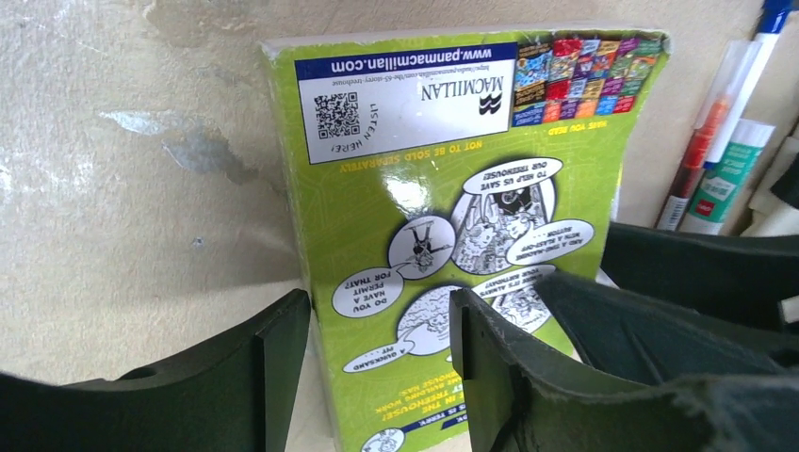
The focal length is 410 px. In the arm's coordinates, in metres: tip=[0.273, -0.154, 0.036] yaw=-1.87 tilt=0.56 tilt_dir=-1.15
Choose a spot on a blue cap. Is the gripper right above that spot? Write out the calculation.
Blue cap: pixel (767, 27)
Going straight down, the gripper lands at: (383, 296)
Offset right in the image: about 0.212 m
Offset up in the image: about 0.090 m
Image right, in the arm's axes = (cos(yaw), sin(yaw)) = (cos(-1.87), sin(-1.87)) = (-0.295, -0.956)
Image up, in the arm's axes = (-sin(yaw), cos(yaw)) = (0.956, -0.295)
Move = offset right * image right + offset up * image up = 0.212 * (-0.295, -0.956) + 0.090 * (0.956, -0.295) = (0.023, -0.229) m
Target = tip + move = (0.273, -0.154) + (0.023, -0.229) = (0.296, -0.383) m
Length of the move = sqrt(0.023^2 + (-0.229)^2) = 0.230 m
Lined up (within 0.02 m)? 0.230 >= 0.02, so no
